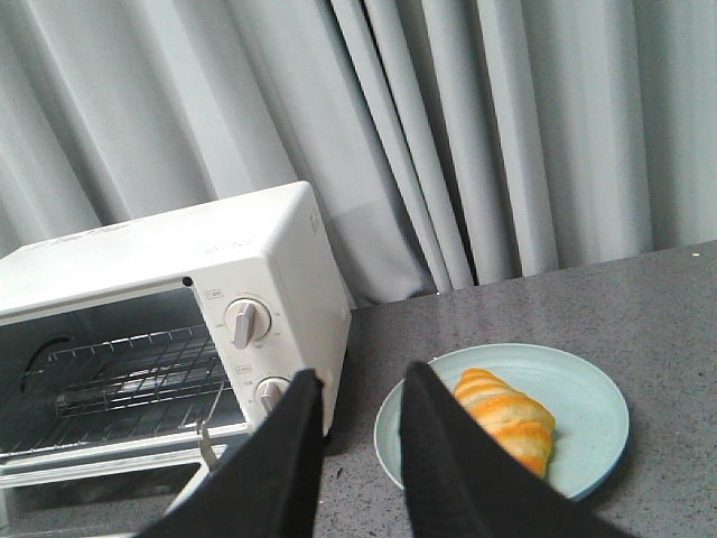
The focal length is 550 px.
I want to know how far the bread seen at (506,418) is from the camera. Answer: 0.412 m
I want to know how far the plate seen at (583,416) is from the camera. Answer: 0.453 m
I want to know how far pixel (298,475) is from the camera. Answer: 0.077 m
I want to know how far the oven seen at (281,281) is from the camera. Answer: 0.437 m
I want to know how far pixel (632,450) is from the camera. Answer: 0.415 m
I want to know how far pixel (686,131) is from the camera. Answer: 0.655 m
